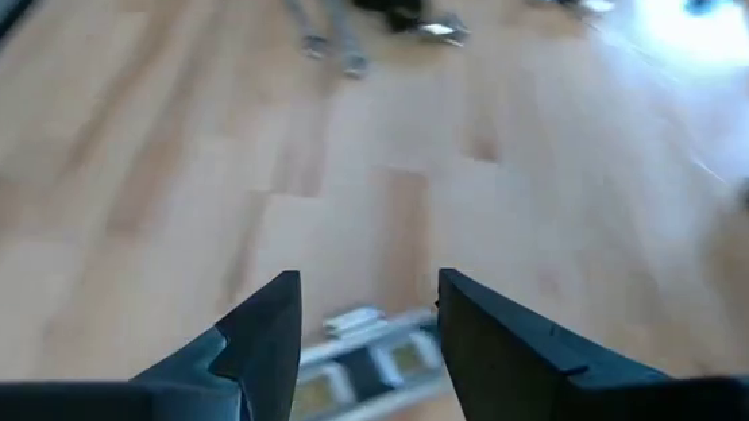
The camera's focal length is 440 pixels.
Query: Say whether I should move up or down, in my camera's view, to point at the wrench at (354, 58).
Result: That's a move up.
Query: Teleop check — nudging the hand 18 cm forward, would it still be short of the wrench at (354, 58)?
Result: Yes.
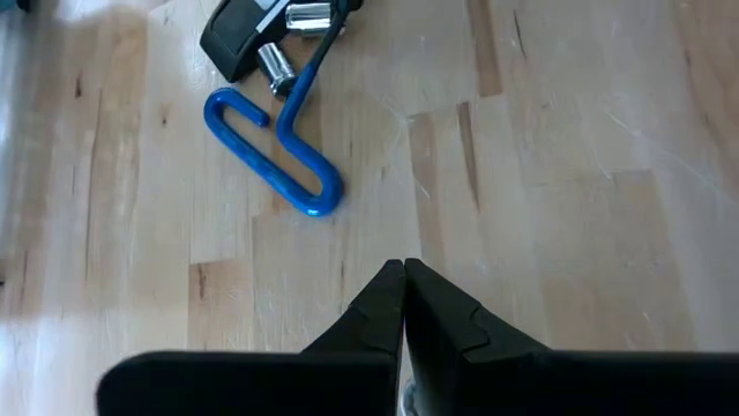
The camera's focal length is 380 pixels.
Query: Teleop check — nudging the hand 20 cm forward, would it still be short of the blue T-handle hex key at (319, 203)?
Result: No.
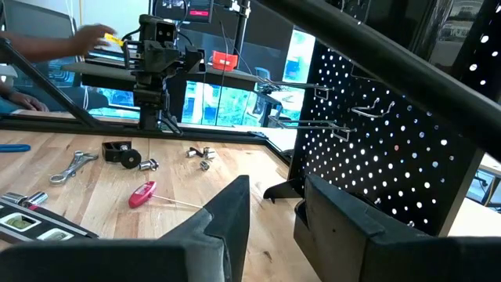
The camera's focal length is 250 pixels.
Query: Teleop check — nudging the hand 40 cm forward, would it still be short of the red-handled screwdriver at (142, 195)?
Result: No.
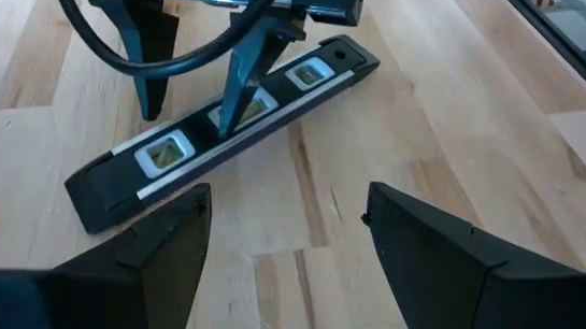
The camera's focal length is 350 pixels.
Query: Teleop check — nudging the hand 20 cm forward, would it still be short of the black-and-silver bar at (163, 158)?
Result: No.
